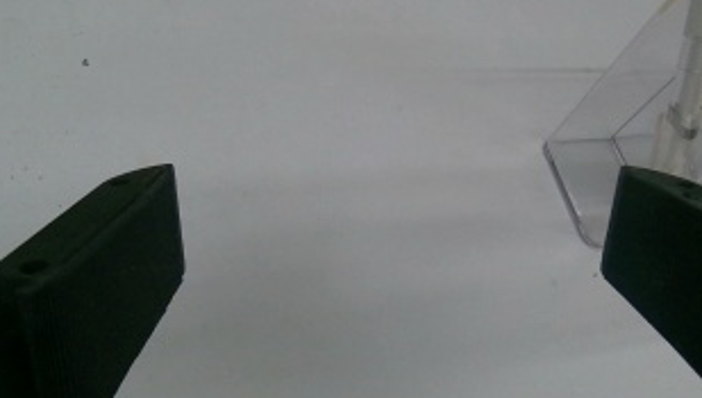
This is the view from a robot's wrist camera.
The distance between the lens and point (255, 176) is 207 mm.
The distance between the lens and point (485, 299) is 198 mm.
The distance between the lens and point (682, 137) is 168 mm.
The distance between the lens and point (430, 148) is 230 mm.
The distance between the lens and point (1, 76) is 209 mm.
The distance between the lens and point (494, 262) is 207 mm.
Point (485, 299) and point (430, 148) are 73 mm apart.
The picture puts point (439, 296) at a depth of 196 mm.
